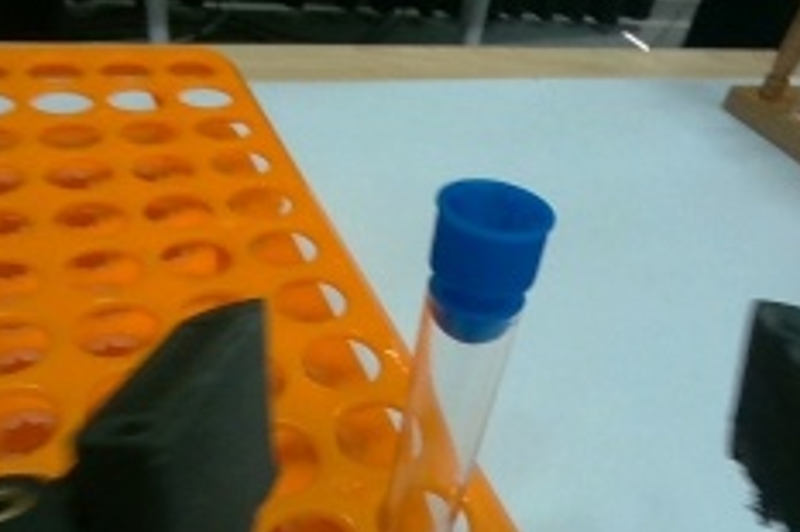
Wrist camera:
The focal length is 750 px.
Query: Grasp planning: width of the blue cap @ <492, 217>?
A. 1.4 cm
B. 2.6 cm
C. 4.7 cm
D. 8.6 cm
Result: A.
